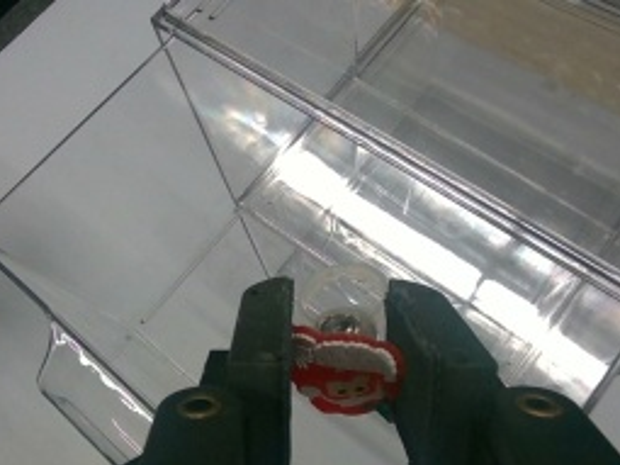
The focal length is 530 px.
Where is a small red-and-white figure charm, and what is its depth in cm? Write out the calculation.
Position in the image: (344, 368)
Endpoints: (340, 412), (351, 332)
Span in the image = √((351 − 340)² + (412 − 332)²) = 81 px
Physical span ≈ 1.5 cm
Depth = focal length × physical span ÷ span in the image = 530 × 1.5 ÷ 81 = 9.8 cm
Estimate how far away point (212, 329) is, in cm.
35.9
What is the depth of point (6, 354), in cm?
36.2
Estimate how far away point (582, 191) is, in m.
0.33
